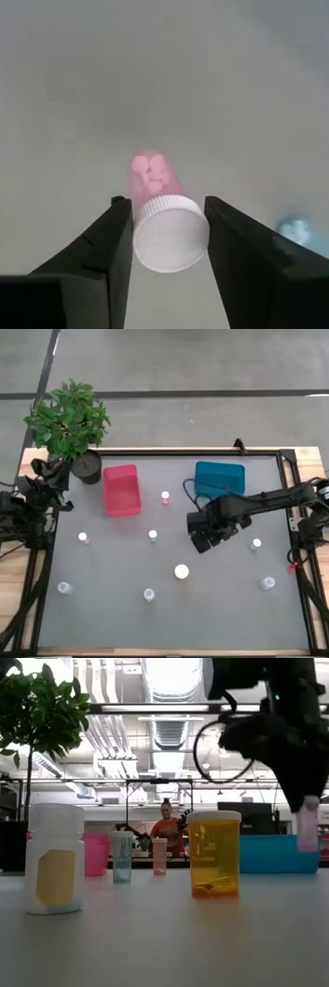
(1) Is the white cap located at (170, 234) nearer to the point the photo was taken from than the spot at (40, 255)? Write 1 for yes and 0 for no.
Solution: 1
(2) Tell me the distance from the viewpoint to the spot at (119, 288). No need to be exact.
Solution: 8 cm
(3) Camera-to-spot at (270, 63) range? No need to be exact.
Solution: 16 cm
